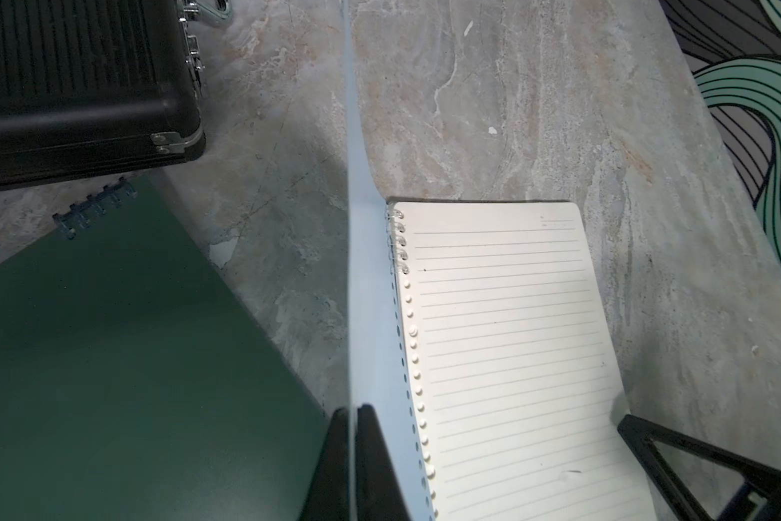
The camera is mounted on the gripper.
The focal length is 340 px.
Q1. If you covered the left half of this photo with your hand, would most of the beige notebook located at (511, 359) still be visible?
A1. yes

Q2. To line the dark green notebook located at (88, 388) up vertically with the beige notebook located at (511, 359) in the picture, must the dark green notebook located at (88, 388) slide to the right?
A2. yes

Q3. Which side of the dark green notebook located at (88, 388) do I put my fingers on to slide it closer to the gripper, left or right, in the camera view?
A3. left

